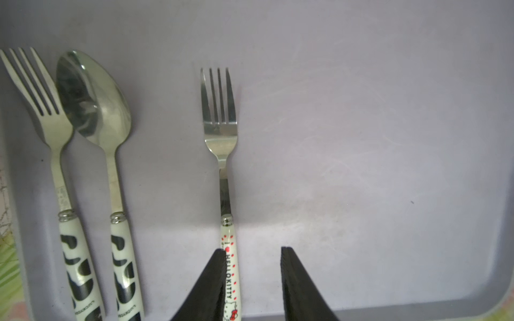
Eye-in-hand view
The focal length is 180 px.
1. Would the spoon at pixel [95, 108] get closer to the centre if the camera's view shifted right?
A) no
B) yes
A
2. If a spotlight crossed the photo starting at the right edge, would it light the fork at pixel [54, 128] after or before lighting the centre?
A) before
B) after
B
